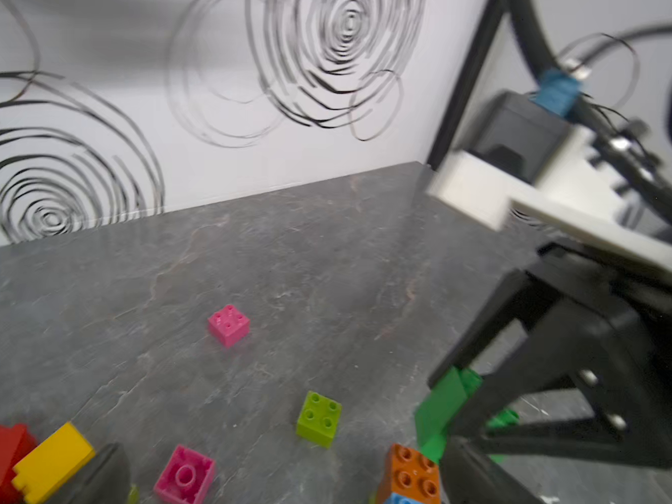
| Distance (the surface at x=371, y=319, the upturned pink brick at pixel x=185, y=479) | 25.1 centimetres |
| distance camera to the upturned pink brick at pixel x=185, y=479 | 23.0 centimetres |
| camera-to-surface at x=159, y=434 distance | 25.8 centimetres |
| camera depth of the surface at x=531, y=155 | 14.8 centimetres |
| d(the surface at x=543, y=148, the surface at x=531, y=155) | 0.4 centimetres |
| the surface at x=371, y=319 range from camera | 41.2 centimetres |
